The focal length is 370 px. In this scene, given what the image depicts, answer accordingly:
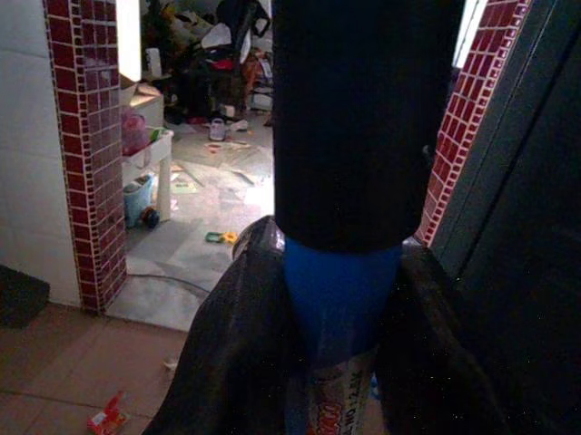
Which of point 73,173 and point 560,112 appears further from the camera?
point 73,173

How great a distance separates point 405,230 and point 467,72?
38.35 inches

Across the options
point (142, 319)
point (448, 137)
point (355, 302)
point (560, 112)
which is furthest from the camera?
point (142, 319)

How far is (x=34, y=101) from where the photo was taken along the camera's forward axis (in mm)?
880

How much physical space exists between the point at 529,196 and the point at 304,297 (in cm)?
93.5

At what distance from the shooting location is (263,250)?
0.237 ft

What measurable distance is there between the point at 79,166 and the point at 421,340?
40.85 inches

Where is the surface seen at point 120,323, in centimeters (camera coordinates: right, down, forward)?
(-52.1, 34.3, 112.7)

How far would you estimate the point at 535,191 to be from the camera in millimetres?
822

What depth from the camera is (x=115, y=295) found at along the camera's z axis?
3.976 ft

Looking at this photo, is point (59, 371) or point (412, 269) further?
point (59, 371)

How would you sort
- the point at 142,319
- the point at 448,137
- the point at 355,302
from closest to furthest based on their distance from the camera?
the point at 355,302, the point at 448,137, the point at 142,319

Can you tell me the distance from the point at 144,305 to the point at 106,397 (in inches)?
12.57

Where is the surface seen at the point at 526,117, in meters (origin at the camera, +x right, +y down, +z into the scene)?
(0.509, -0.203, 0.805)

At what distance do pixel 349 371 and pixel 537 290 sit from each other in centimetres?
96.6

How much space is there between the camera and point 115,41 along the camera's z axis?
944 millimetres

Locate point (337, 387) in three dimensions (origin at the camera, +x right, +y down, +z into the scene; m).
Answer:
(0.009, 0.036, 0.076)

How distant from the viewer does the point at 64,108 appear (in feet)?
2.85

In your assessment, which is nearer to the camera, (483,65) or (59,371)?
(483,65)

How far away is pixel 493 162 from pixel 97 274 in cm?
109.3

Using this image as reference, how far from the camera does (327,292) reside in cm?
6.2

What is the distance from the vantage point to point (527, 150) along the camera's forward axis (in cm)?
81.9

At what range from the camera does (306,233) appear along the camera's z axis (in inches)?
2.28
